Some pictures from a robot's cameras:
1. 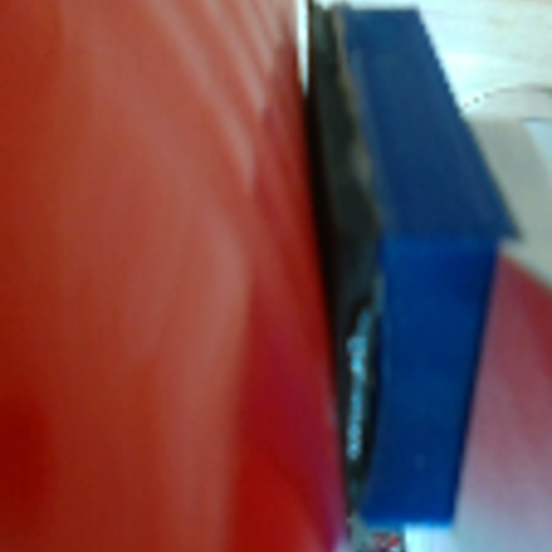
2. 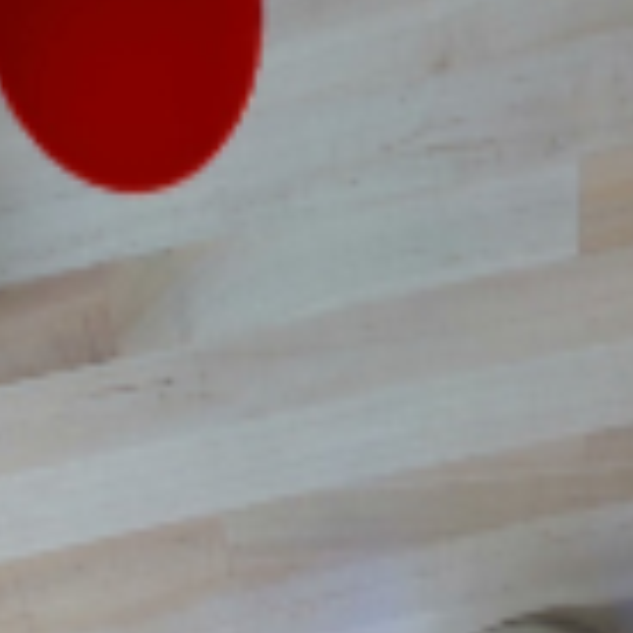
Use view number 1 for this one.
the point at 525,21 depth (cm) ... 36.3
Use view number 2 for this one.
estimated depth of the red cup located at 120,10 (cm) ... 26.7
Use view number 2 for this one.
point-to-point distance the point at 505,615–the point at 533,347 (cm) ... 11.6
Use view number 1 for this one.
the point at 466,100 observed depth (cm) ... 39.0
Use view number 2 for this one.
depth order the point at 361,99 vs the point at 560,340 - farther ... point at 560,340
